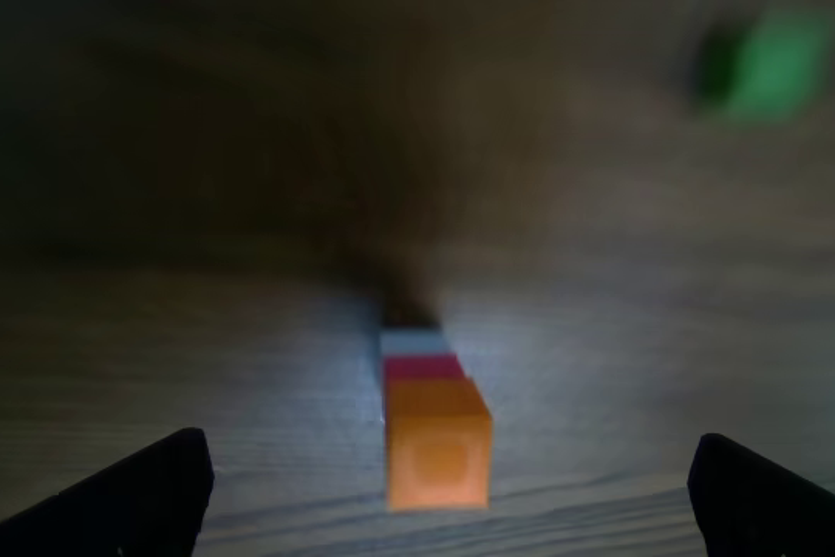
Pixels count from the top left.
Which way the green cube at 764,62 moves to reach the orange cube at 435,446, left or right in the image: left.
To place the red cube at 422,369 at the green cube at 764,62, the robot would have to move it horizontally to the right in the image.
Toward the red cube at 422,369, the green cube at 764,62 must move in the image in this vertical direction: down.
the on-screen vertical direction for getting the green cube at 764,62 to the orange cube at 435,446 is down
